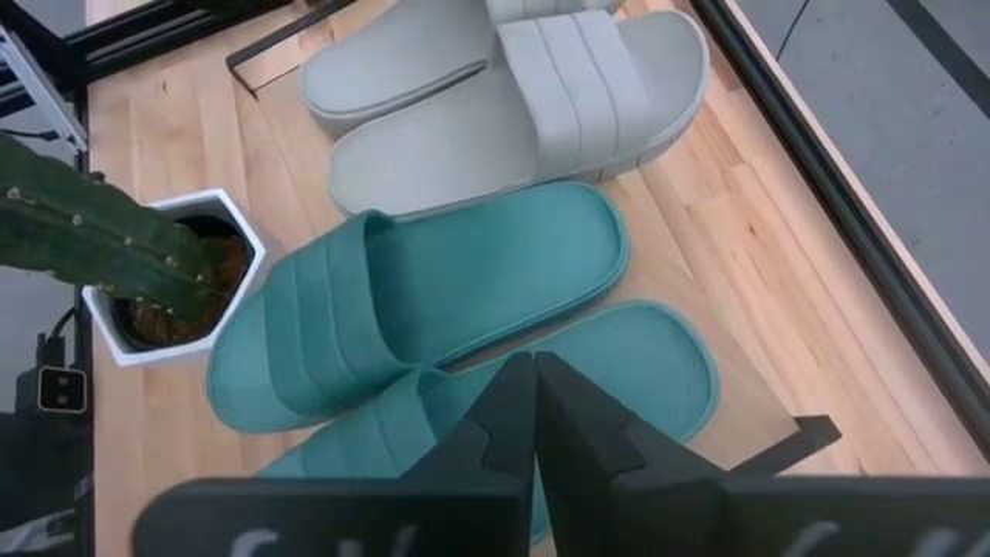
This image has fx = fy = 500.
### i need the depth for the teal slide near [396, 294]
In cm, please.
Roughly 29.3cm.

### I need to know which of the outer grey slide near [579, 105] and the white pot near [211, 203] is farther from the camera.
It would be the white pot.

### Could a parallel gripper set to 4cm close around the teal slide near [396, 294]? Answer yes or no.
No

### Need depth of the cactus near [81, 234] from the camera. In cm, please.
I'd estimate 27.3cm.

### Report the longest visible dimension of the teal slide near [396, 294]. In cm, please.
Estimated 26.0cm.

